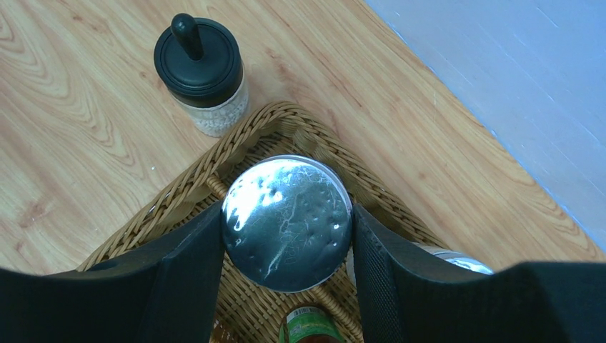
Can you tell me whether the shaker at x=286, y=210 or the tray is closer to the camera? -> the shaker
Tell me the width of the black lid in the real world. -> approximately 0.064 meters
